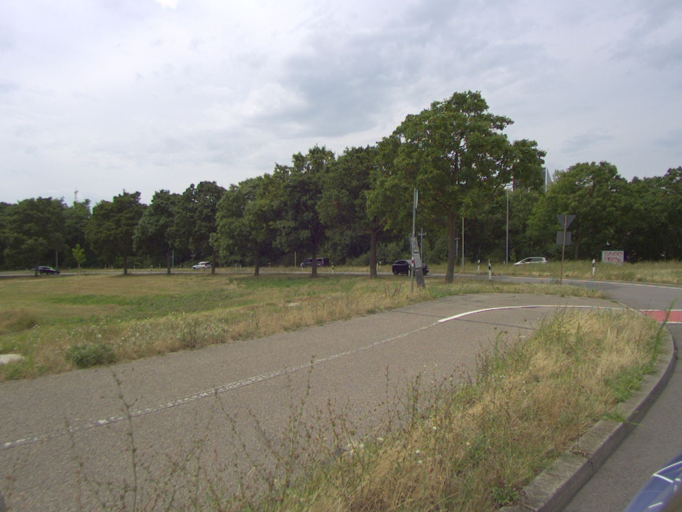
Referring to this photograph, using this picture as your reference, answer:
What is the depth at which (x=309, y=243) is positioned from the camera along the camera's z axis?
47.2m

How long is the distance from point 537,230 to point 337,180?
144ft

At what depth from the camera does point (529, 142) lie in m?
24.1

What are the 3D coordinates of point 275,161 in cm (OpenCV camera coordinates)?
(-678, -924, 4550)

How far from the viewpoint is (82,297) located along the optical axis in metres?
50.5

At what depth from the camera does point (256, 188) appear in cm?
5451

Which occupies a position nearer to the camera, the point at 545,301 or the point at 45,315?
the point at 545,301

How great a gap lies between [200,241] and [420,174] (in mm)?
51548

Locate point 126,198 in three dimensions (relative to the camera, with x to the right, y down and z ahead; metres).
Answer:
(-37.74, -9.75, 76.56)

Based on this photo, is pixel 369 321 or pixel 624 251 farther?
pixel 624 251

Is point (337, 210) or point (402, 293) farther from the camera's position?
point (337, 210)

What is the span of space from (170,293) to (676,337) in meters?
43.8

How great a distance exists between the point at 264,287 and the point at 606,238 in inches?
2002

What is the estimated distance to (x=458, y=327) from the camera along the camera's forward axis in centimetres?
863

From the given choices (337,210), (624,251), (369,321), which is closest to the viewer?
(369,321)

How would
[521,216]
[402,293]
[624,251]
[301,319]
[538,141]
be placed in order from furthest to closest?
[521,216], [624,251], [538,141], [402,293], [301,319]

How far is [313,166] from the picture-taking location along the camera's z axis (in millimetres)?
46273

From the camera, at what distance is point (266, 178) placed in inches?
1869

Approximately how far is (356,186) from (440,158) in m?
12.6

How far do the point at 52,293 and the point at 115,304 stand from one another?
77.7 feet

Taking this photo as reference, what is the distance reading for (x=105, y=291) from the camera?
176 ft

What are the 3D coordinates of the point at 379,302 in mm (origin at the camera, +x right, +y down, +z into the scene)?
(905, 1064, 10866)

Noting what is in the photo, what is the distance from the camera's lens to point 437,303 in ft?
41.2
